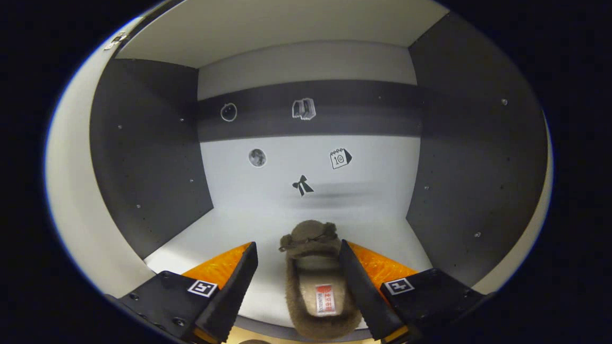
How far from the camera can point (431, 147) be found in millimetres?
233

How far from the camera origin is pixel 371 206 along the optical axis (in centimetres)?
34.5

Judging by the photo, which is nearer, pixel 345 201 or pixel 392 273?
pixel 392 273

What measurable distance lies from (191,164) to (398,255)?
0.48 metres

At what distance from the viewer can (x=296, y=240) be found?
0.640 feet

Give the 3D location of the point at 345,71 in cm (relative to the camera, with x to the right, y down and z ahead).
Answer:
(8.1, -22.7, 27.6)

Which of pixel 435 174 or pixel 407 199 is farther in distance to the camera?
pixel 407 199

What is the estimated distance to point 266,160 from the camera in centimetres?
34.9

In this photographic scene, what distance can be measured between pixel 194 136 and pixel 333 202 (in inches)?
14.66

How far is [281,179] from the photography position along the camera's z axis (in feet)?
1.17

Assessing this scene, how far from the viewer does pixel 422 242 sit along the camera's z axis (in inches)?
9.14

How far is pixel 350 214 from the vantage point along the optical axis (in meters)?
0.36

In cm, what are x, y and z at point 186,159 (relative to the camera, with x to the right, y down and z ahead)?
(-27.4, -3.3, 31.8)

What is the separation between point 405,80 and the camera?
0.25m

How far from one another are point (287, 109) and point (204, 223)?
1.155ft

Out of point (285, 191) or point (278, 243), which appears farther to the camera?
point (285, 191)

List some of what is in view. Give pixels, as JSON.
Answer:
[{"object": "brown fuzzy shoe", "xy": [319, 292]}]

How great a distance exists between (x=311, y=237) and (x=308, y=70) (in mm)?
336
